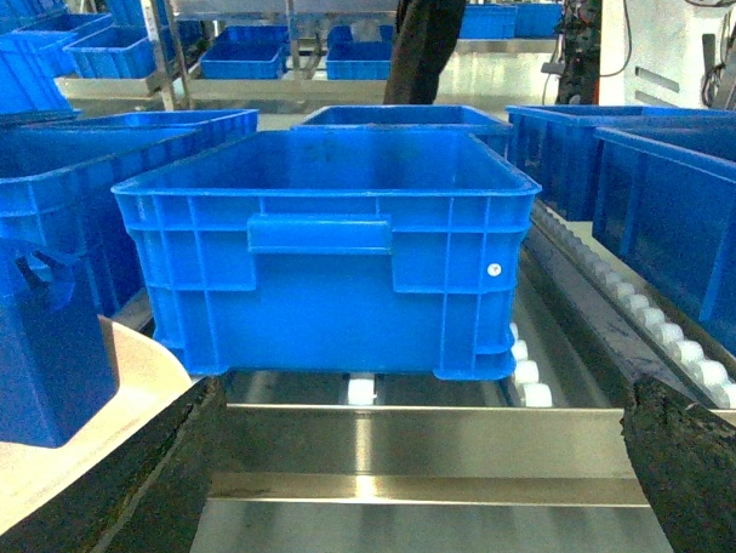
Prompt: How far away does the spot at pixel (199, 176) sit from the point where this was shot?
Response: 49 cm

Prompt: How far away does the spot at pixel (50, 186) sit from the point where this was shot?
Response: 41 cm

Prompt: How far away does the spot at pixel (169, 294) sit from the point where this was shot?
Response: 39 cm

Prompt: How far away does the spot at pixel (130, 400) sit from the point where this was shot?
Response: 27 cm

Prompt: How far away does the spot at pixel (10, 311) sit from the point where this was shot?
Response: 21 cm

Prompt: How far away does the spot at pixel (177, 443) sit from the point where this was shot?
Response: 8 cm

